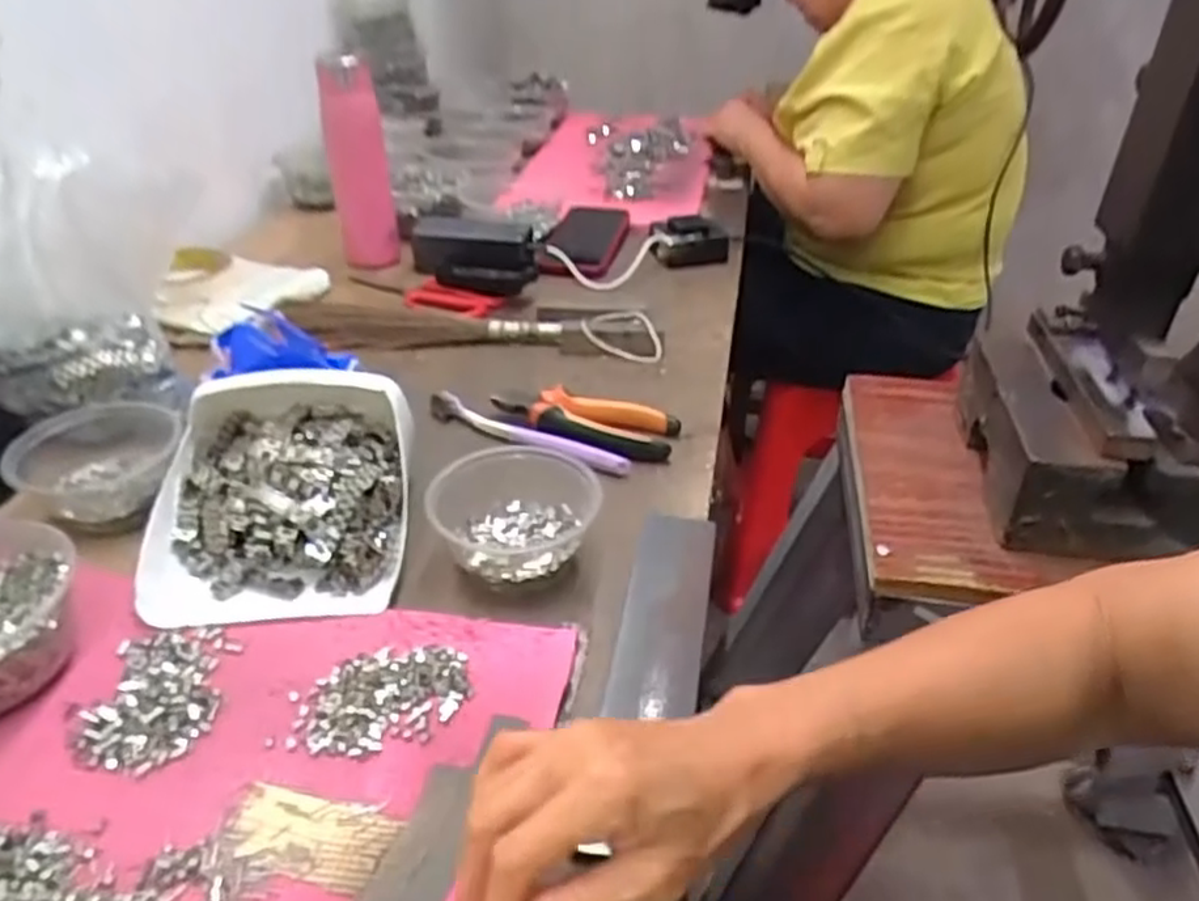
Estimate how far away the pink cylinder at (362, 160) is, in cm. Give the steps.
Edge pixels: (338, 52), (373, 269)
Real size across the view ≈ 23.8 cm
Apparent size = √((373 − 338)² + (269 − 52)²) = 220 px
Focal length ≈ 850 px
Distance from the camera = focal length × real size ÷ apparent size = 850 × 23.8 ÷ 220 = 92.0 cm
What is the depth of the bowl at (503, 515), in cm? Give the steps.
Edge pixels: (424, 503), (602, 503)
Real size across the view ≈ 11.5 cm
Apparent size = 602 − 424 = 178 px
Distance from the camera = focal length × real size ÷ apparent size = 850 × 11.5 ÷ 178 = 54.9 cm
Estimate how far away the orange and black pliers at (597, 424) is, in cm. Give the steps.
Edge pixels: (491, 397), (670, 457)
Real size across the view ≈ 14.9 cm
Apparent size = √((670 − 491)² + (457 − 397)²) = 189 px
Distance from the camera = focal length × real size ÷ apparent size = 850 × 14.9 ÷ 189 = 67.0 cm
